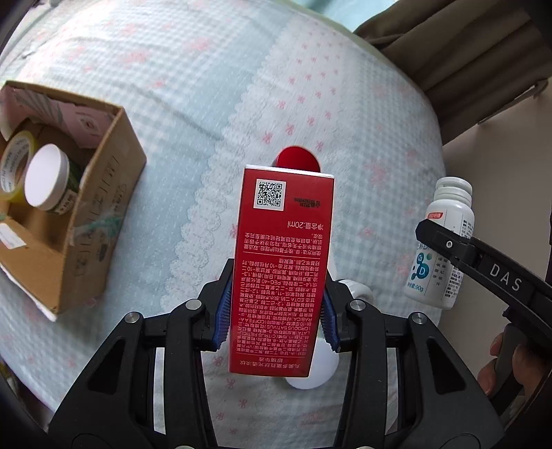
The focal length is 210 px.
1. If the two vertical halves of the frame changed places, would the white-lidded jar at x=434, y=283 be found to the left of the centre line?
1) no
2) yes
2
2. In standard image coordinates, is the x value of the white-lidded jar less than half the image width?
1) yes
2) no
2
